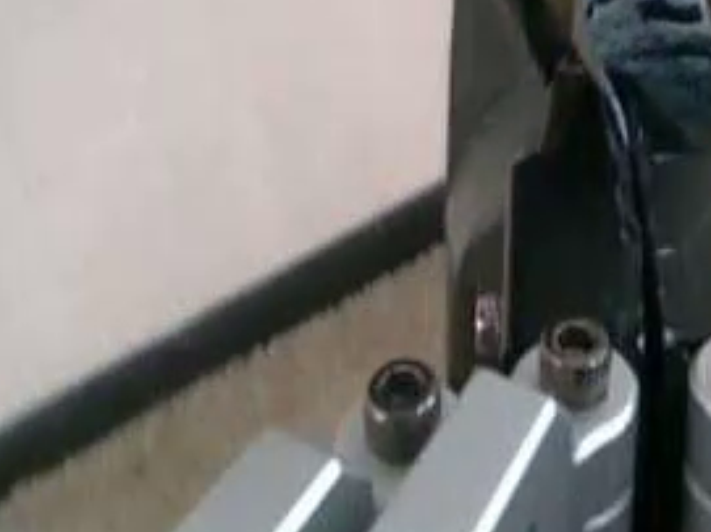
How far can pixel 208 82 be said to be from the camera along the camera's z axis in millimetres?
517

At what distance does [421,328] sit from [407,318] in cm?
1.3

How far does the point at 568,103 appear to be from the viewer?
125 mm

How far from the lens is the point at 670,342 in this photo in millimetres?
92

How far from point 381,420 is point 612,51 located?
0.189ft

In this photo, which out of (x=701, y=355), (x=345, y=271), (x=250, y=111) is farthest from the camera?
(x=345, y=271)

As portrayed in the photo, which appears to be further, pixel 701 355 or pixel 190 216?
pixel 190 216

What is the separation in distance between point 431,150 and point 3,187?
27.8 cm

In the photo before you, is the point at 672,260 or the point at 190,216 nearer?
the point at 672,260

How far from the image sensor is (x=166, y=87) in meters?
0.506

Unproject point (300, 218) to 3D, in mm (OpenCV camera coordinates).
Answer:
(-36, -26, 619)

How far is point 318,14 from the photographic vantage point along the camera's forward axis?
521 mm

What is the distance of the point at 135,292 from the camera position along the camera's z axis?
58.9 cm

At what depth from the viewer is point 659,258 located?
103 millimetres

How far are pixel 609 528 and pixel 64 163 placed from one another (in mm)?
463

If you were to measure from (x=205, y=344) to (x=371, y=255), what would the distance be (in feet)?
0.423

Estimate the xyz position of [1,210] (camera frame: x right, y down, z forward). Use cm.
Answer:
(-18.7, -2.5, 50.9)

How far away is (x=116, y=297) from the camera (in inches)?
22.99

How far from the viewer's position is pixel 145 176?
0.537 m

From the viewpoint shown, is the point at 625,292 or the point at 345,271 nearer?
the point at 625,292

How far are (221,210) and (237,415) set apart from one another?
5.93 inches

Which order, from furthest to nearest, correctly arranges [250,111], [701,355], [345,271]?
1. [345,271]
2. [250,111]
3. [701,355]

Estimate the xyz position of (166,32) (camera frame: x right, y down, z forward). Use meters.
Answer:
(-0.100, -0.097, 0.486)
